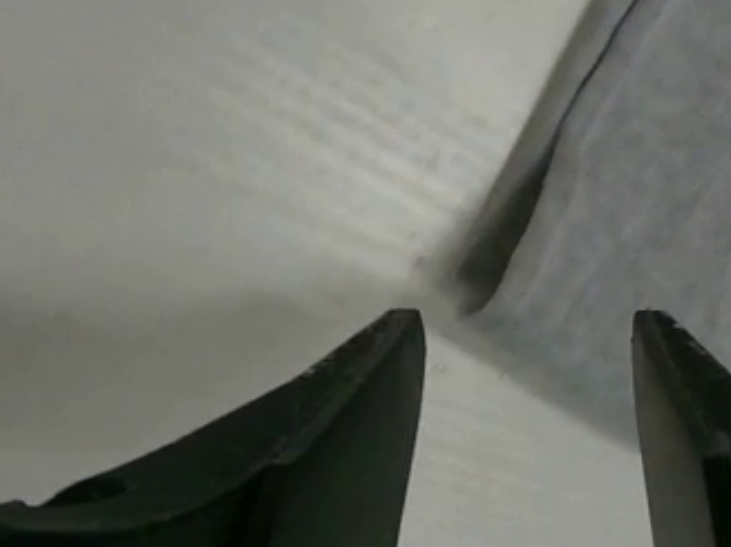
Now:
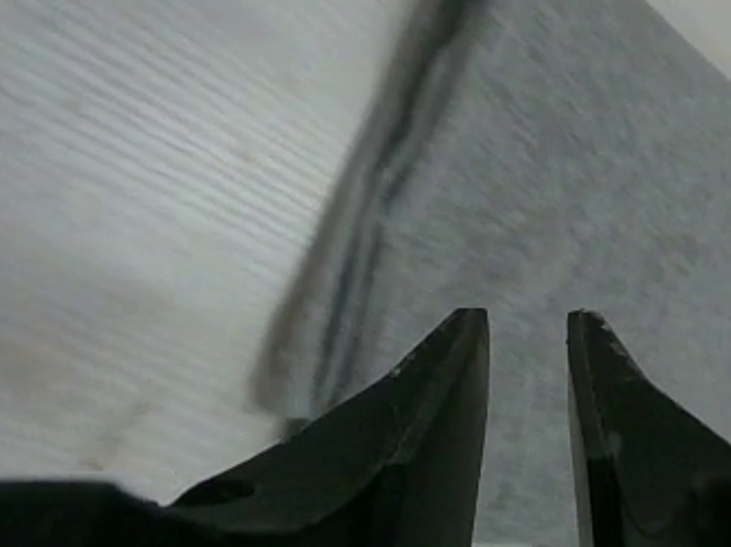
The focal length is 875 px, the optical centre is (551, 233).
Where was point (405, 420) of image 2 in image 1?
on the gripper
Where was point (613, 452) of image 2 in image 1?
on the gripper
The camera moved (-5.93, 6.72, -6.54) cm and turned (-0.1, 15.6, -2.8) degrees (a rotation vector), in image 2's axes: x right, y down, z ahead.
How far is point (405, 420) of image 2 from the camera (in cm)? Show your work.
In image 1: it moves with the camera, so can't triangulate
Depth ≈ 9.6 cm
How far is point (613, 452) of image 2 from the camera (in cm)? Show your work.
In image 1: it moves with the camera, so can't triangulate
Depth ≈ 8.7 cm
